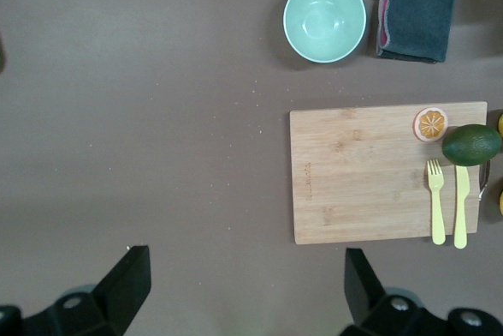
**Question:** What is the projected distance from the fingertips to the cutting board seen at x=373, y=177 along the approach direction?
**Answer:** 15.5 inches

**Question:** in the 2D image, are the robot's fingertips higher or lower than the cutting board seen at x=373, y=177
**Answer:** lower

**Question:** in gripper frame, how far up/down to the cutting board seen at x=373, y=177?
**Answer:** down 2.3 inches

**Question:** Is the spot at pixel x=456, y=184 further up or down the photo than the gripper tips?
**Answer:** up

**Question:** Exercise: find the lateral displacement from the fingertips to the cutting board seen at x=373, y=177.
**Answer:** right 7.3 inches

